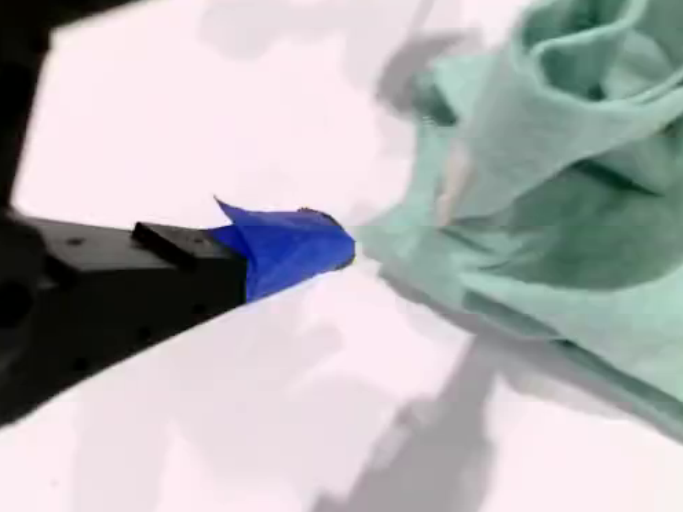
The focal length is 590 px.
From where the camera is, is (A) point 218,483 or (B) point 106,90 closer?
(A) point 218,483

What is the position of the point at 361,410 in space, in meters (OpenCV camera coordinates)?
(0.006, 0.051, 0.176)

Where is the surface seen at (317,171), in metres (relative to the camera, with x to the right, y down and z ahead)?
(-0.008, -0.033, 0.208)

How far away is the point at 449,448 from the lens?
0.514 feet

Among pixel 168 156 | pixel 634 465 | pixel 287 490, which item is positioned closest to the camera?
pixel 634 465

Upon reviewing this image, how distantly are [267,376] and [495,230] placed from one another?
100 mm

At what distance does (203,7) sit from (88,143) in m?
0.09

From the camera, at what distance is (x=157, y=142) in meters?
0.27

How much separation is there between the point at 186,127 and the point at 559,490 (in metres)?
0.21

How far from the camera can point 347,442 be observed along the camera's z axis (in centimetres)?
17.7

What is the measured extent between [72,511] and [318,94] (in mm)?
198

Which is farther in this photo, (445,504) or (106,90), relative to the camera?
(106,90)

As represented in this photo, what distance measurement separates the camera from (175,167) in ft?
0.85

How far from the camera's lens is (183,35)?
27.8 centimetres

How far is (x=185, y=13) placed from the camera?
282 millimetres

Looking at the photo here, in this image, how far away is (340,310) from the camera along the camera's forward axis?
18.8 cm

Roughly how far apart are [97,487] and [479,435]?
16.0 cm

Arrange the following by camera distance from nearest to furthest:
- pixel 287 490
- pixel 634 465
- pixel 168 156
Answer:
pixel 634 465 → pixel 287 490 → pixel 168 156

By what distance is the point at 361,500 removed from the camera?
0.17 metres

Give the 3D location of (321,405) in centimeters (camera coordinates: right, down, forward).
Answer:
(-0.6, 5.1, 18.5)

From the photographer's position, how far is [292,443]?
0.19 meters

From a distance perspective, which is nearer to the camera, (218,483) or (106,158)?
(218,483)

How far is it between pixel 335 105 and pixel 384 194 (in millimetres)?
46
